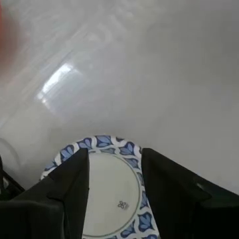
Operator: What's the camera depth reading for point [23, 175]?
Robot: ~29.3 cm
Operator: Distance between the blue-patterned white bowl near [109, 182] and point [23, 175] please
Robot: ~12.9 cm
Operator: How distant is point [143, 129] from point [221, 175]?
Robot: ~16.1 cm
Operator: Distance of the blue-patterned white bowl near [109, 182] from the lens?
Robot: ~33.0 cm
